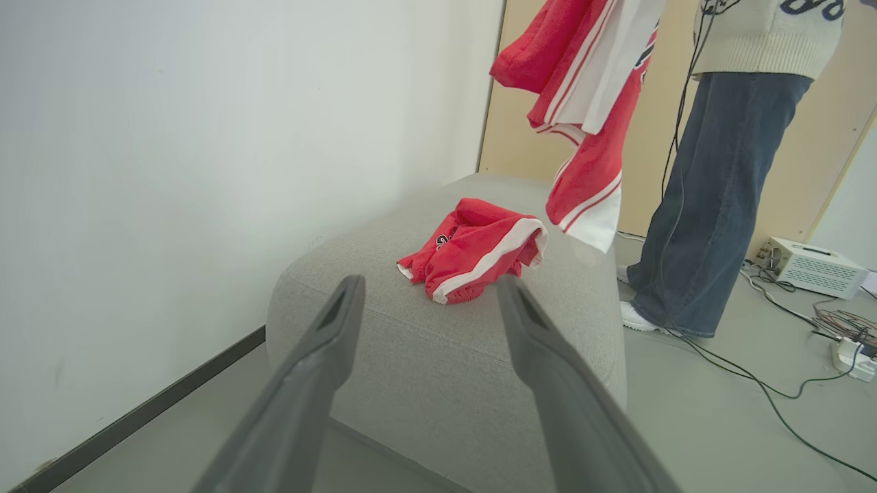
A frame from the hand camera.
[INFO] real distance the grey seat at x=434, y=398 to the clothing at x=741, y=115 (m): 0.837
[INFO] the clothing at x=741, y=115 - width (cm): 21.1
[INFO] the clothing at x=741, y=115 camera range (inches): 26.8
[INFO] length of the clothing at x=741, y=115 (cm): 65.8
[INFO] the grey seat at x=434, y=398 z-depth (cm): 42.2
